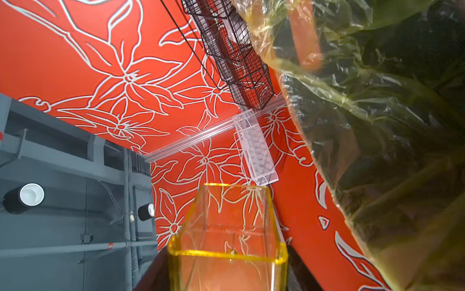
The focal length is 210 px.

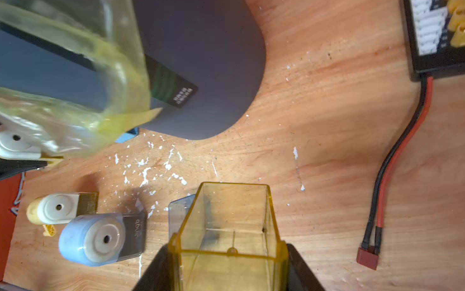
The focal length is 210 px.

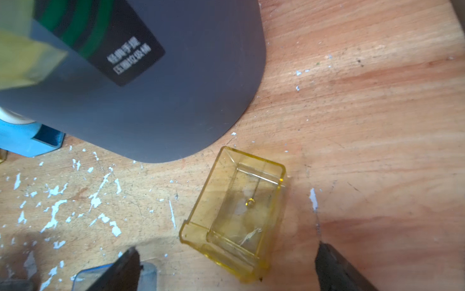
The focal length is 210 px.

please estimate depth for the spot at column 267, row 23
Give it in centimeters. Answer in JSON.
{"answer_cm": 21.1}
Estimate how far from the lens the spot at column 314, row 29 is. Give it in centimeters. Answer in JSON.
{"answer_cm": 19.0}
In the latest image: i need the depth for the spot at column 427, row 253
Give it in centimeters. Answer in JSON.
{"answer_cm": 11.2}
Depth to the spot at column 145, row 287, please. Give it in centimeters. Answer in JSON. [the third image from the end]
{"answer_cm": 7.3}
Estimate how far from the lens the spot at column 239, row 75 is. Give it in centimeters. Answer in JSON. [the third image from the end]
{"answer_cm": 71.0}
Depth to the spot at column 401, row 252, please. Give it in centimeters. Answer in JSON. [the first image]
{"answer_cm": 13.6}
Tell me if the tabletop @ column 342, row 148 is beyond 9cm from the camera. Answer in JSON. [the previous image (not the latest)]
{"answer": true}
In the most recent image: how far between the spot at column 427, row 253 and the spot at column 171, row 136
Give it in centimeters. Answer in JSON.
{"answer_cm": 15.8}
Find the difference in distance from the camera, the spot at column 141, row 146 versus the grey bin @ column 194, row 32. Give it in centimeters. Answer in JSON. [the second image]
{"answer_cm": 21.2}
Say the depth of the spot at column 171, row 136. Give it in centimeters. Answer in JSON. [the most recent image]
{"answer_cm": 14.9}
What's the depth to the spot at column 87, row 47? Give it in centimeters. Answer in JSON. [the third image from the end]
{"answer_cm": 49.4}
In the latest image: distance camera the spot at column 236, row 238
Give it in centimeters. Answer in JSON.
{"answer_cm": 14.6}
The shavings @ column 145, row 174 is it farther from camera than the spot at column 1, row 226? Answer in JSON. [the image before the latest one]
{"answer": false}
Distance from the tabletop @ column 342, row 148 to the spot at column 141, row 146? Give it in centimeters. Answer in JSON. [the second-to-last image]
{"answer_cm": 31.1}
